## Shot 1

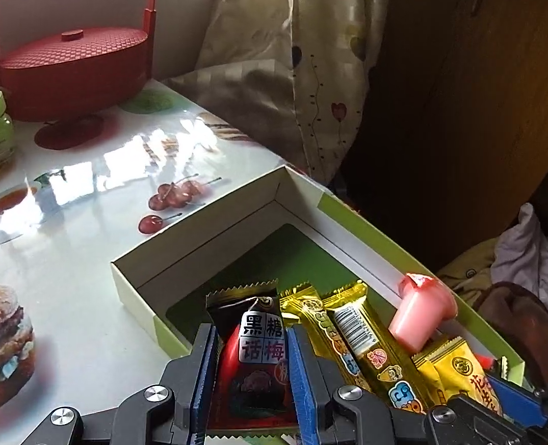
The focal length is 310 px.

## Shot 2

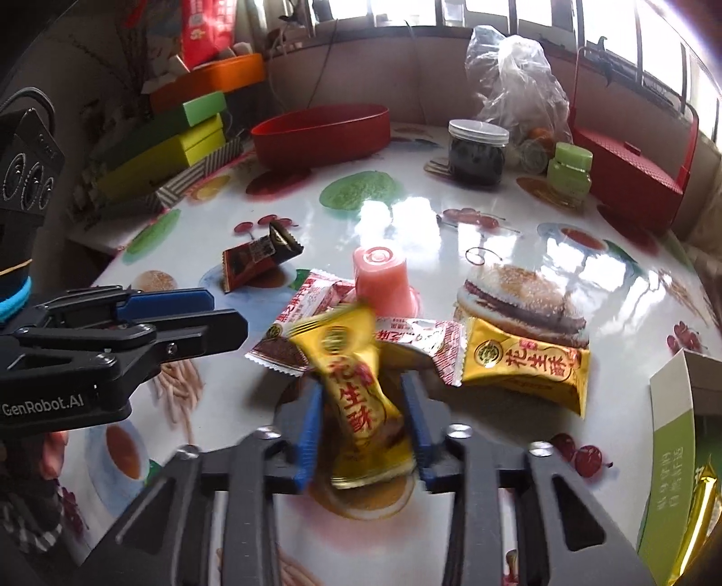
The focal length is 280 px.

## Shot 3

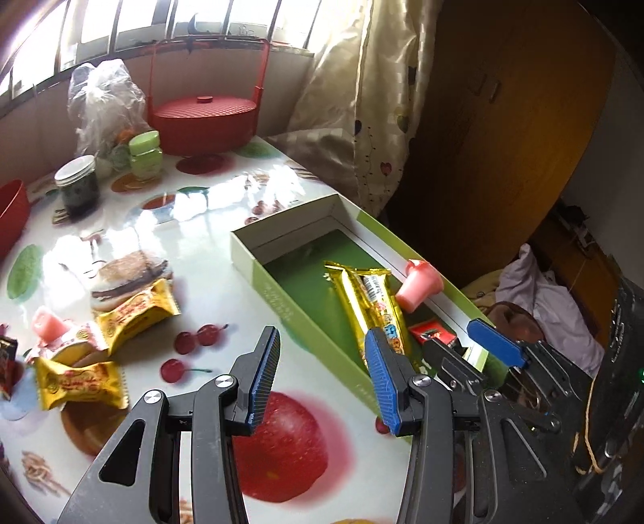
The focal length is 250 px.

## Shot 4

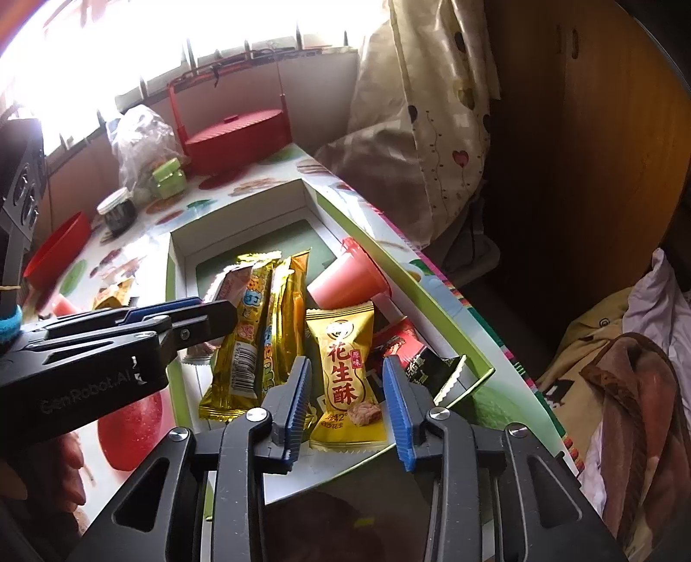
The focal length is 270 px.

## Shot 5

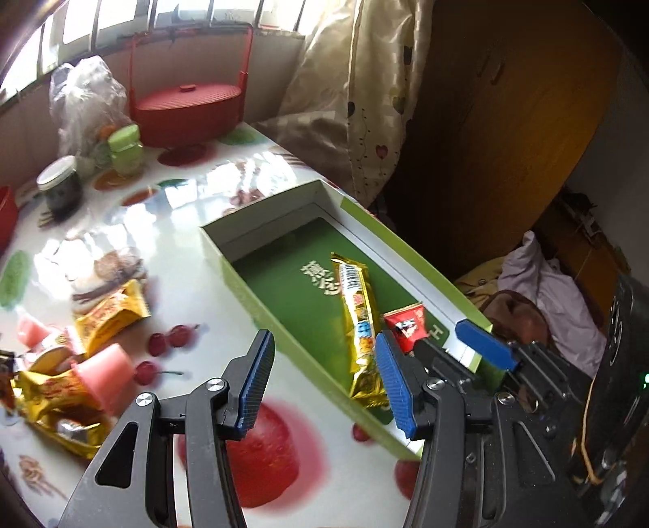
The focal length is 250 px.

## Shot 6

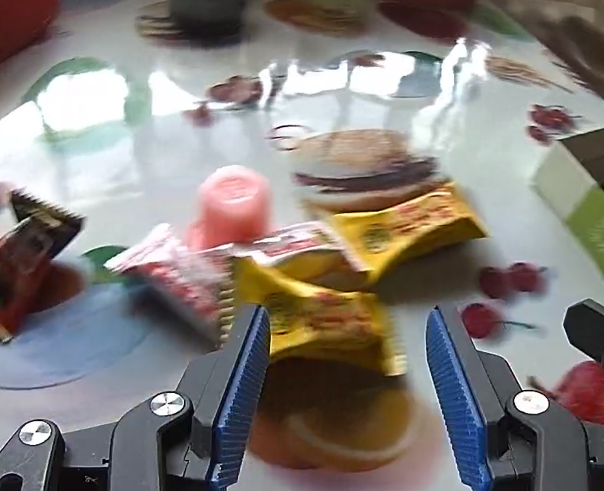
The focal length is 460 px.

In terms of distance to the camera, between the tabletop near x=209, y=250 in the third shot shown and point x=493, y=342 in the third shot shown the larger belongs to the tabletop near x=209, y=250 in the third shot shown.
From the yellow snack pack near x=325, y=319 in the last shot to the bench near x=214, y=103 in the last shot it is 0.171 m.
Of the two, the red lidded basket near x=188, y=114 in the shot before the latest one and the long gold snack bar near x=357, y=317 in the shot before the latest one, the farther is the red lidded basket.
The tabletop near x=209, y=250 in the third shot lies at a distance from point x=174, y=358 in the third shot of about 0.116 m.
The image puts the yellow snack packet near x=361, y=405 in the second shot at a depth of 0.101 m.
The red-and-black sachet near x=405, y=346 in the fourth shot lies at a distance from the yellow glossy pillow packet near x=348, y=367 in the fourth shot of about 0.032 m.
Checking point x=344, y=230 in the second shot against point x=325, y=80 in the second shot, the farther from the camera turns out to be point x=325, y=80 in the second shot.
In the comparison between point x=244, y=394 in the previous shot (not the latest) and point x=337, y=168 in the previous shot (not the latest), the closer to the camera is point x=244, y=394 in the previous shot (not the latest).
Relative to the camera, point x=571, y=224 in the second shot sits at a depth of 0.208 m.
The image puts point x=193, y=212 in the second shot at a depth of 0.291 m.
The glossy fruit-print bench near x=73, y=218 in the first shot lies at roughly 0.198 m from the camera.
